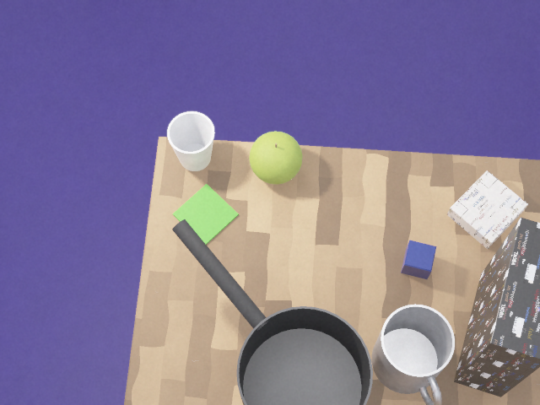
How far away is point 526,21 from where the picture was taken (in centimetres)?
244.8

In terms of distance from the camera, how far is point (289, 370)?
1210 millimetres

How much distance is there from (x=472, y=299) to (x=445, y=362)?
0.16 m

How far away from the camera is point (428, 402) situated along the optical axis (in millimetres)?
1162

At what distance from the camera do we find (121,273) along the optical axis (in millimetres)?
2171

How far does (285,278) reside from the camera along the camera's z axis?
4.150 ft

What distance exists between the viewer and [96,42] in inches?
95.37

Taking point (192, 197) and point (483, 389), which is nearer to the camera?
point (483, 389)

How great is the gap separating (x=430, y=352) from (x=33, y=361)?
1172 mm

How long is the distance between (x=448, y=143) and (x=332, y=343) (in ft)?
3.92

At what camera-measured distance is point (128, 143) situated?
2306 millimetres

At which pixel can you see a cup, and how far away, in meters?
(191, 139), 1.331 meters

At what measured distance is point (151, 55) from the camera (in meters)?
2.41

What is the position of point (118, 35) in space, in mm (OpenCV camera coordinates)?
(-411, -454, 2432)

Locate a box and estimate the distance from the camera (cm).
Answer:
[505, 316], 101.8 cm

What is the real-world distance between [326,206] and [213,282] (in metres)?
0.20

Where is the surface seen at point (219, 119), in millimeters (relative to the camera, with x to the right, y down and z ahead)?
(-131, -216, 2333)

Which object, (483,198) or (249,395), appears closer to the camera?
(249,395)

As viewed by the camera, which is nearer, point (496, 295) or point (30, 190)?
point (496, 295)
